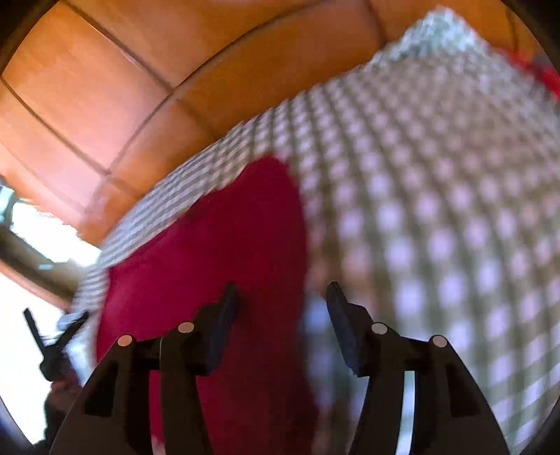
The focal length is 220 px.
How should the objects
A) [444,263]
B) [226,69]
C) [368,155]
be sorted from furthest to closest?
[226,69] > [368,155] > [444,263]

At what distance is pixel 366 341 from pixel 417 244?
0.084m

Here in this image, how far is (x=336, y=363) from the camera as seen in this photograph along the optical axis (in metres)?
0.110

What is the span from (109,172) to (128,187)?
0.272 ft

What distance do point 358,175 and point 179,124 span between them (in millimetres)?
391

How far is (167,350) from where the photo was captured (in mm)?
63

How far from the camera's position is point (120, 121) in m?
0.338

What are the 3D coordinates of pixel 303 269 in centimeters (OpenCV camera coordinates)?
(1.9, 2.8, 15.6)

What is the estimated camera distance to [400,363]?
0.179 ft

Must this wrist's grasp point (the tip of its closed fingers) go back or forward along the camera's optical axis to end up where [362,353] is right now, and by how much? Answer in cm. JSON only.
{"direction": "back", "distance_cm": 6.2}

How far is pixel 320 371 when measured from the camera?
112mm

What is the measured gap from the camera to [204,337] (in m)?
0.076

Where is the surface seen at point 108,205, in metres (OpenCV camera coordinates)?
(-0.577, -0.088, 0.550)

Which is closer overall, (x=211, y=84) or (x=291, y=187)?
(x=291, y=187)

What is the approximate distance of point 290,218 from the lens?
0.184 meters

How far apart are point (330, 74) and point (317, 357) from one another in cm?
42.5

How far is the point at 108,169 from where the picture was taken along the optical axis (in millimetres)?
440

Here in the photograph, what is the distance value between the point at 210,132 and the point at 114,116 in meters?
0.247

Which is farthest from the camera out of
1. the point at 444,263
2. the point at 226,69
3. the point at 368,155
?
the point at 226,69

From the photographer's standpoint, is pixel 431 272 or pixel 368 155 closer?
pixel 431 272

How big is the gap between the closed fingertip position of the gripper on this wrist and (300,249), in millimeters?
45

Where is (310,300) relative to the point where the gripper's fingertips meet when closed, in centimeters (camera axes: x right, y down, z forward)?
(2.2, 1.2, 1.3)

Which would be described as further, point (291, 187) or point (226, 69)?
point (226, 69)

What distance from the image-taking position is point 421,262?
0.114 meters

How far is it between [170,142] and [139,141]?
8.5 cm

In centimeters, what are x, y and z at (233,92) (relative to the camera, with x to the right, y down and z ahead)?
(-8.4, -26.5, 33.6)

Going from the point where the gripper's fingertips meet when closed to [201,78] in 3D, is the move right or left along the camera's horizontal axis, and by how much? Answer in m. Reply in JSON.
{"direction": "left", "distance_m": 0.143}
